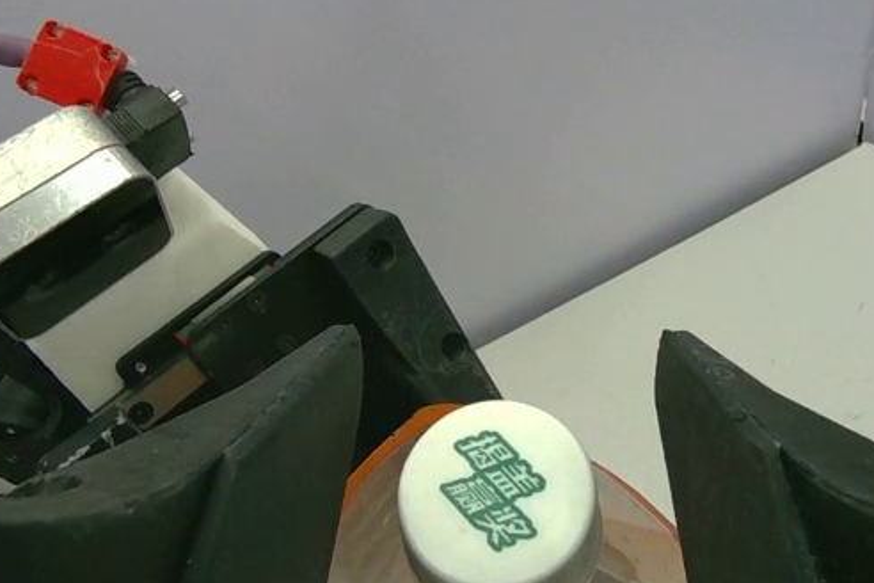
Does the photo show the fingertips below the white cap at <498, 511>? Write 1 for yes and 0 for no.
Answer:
0
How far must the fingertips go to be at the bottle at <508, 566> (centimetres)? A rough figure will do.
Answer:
5 centimetres
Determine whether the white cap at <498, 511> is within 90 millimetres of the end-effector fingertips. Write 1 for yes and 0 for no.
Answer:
1
